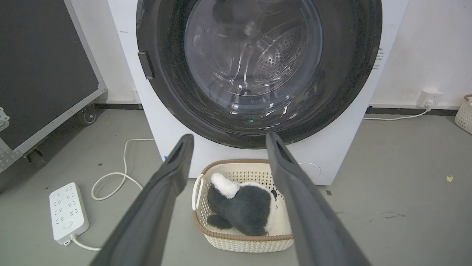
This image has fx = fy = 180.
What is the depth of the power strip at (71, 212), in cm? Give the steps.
True size ~ 11.2 cm
Opposite edges: (51, 219), (84, 209)
Size in the image = sqrt((84 - 51)**2 + (219 - 209)**2) = 34 px
Distance from the camera = focal length * true size / size in the image = 180 * 11.2 / 34 = 59.3 cm
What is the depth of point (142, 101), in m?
0.49
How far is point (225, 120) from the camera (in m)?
0.47
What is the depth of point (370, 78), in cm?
39.6
